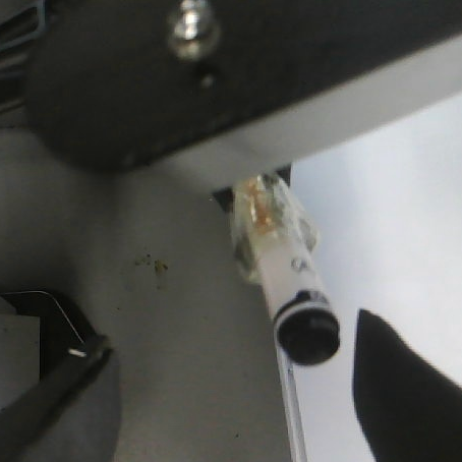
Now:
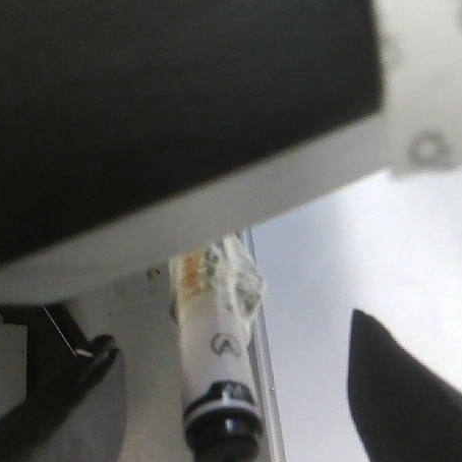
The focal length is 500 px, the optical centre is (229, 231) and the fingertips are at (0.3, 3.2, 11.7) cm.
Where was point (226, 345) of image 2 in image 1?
[303, 266]
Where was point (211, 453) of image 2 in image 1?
[301, 343]
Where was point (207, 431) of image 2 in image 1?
[296, 326]
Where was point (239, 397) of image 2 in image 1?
[320, 301]
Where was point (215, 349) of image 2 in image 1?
[295, 268]
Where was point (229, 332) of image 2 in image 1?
[303, 257]
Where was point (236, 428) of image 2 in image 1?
[319, 324]
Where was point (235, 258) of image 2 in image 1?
[295, 208]
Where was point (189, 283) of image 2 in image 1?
[262, 223]
